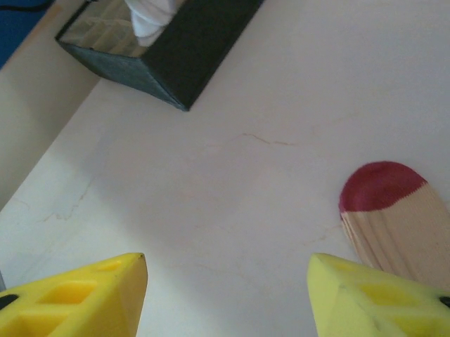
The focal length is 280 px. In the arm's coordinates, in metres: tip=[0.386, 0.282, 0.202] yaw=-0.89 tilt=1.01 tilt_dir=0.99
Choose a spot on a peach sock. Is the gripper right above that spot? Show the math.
Peach sock: at (404, 225)
Spot straight below the gripper: (319, 293)
Error right in the image: about 0.077 m
Error up in the image: about 0.049 m
Image right, in the arm's axes = (cos(yaw), sin(yaw)) = (cos(-0.89), sin(-0.89)) = (0.629, -0.777)
Image up, in the arm's axes = (-sin(yaw), cos(yaw)) = (0.777, 0.629)
Move = error right * image right + error up * image up = 0.077 * (0.629, -0.777) + 0.049 * (0.777, 0.629) = (0.087, -0.029) m
New position = tip + move = (0.386, 0.282) + (0.087, -0.029) = (0.473, 0.253) m
Distance to move = sqrt(0.087^2 + (-0.029)^2) = 0.092 m
Lined up (within 0.02 m)? 0.092 >= 0.02, so no
